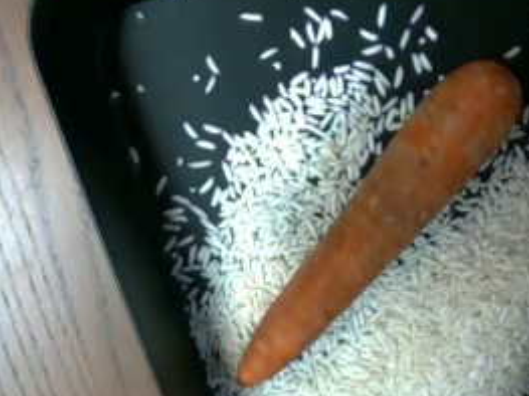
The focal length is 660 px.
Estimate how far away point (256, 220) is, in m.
0.220
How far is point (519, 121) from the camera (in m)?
0.221
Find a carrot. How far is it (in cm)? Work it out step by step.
Pixel: (449, 139)
Opposite edges: (237, 376), (508, 71)
Span in the image = sqrt((508 - 237)**2 + (376 - 71)**2) = 408 px
Real span ~ 12.9 cm
Distance from the camera = focal length * real span / span in the image = 660 * 12.9 / 408 = 20.9 cm
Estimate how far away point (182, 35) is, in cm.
20.4
